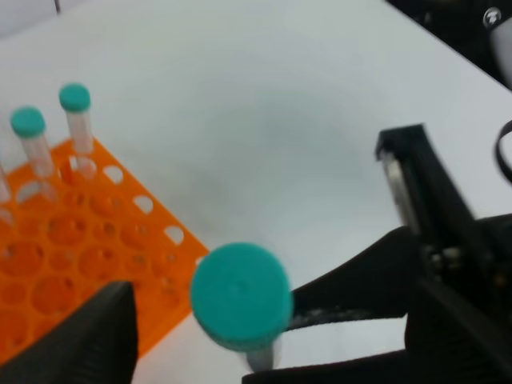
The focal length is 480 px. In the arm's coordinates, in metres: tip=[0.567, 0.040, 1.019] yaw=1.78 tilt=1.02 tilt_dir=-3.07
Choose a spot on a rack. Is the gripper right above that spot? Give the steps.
Rack: at (47, 272)
Spot straight below the gripper: (274, 313)
Error right in the image ≈ -0.105 m
Error up in the image ≈ 0.100 m
Image right, in the arm's axes = (cos(yaw), sin(yaw)) = (cos(1.78), sin(1.78)) = (-0.208, 0.978)
Image up, in the arm's axes = (-sin(yaw), cos(yaw)) = (-0.978, -0.208)
Move = error right × image right + error up × image up = -0.105 × (-0.208, 0.978) + 0.100 × (-0.978, -0.208) = (-0.076, -0.123) m
Target = tip + move = (0.567, 0.040) + (-0.076, -0.123) = (0.491, -0.083) m
Length of the move = √((-0.076)² + (-0.123)²) = 0.145 m
Lined up (within 0.02 m)? 0.145 ≥ 0.02, so no
